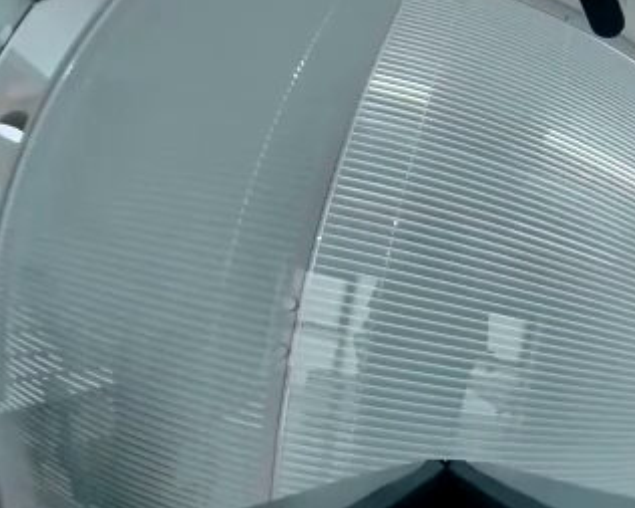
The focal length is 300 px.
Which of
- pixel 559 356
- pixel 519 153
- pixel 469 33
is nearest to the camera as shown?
pixel 559 356

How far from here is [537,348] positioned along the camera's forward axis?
522 mm

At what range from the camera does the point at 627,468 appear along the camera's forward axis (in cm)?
37.6

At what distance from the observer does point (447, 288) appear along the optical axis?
0.596 meters

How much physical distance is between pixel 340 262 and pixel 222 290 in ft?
0.853

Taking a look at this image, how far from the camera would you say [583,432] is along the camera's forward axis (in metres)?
0.443

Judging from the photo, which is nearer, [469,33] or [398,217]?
[398,217]

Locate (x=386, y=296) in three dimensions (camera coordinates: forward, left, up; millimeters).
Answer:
(617, -140, -86)

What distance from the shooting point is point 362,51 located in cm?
77.2

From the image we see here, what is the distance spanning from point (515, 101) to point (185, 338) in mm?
991

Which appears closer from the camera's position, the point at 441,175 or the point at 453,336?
the point at 453,336

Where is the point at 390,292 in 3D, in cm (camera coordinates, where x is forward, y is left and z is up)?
(61.7, -14.8, -7.8)

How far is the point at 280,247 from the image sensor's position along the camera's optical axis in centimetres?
67.9

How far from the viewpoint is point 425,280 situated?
1.999 feet

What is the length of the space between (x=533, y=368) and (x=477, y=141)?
1.864 feet

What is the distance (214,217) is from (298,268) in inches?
9.02

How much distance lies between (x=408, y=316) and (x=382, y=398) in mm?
183

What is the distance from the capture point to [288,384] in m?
0.613

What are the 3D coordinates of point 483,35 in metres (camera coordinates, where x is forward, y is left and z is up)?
(0.744, -0.421, 0.685)

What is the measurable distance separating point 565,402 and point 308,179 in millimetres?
794

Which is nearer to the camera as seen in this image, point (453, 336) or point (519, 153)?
point (453, 336)

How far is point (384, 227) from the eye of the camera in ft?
2.139

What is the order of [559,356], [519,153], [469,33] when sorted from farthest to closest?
[469,33]
[519,153]
[559,356]
